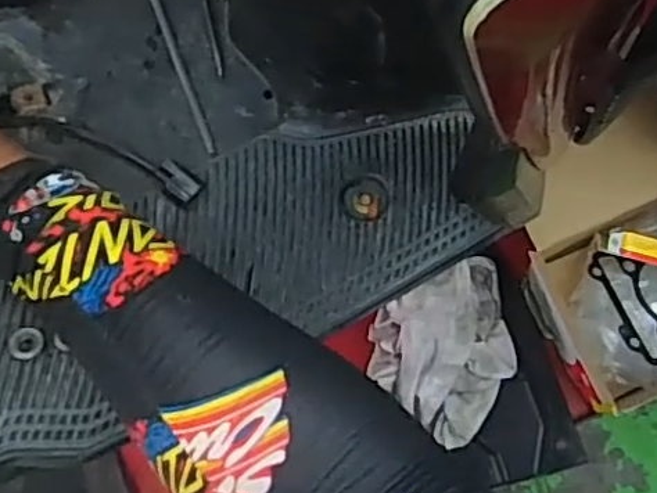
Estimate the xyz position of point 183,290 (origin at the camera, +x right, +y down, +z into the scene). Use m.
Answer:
(-0.065, 0.019, 0.388)

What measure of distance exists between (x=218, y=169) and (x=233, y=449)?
0.193m

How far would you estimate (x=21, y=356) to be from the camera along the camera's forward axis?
459 millimetres

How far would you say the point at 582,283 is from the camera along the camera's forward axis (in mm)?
648

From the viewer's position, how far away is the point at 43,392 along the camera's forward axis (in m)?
0.458

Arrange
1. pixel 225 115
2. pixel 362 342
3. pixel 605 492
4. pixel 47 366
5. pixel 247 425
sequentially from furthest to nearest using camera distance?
1. pixel 605 492
2. pixel 362 342
3. pixel 225 115
4. pixel 47 366
5. pixel 247 425

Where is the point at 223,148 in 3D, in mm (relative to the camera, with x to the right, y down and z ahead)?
(-62, -61, 503)

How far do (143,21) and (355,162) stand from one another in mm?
163

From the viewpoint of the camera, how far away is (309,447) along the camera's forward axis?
0.353m

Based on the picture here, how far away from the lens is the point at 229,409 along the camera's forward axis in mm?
366

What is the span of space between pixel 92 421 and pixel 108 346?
0.088m

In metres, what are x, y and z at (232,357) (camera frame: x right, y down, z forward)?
(-0.041, 0.048, 0.376)

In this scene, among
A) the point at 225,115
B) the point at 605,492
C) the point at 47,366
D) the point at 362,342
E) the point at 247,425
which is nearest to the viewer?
the point at 247,425

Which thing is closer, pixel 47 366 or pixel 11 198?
pixel 11 198

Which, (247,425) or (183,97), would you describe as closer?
(247,425)

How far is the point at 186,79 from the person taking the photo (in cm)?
51.3

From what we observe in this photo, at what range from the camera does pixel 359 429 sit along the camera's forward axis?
354 millimetres

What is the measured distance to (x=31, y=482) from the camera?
2.383 feet

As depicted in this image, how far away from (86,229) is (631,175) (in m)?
0.389

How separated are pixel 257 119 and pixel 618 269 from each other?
317 mm

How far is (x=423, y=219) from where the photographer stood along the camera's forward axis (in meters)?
0.491

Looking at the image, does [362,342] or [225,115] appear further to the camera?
[362,342]

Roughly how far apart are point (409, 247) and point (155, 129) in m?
0.170
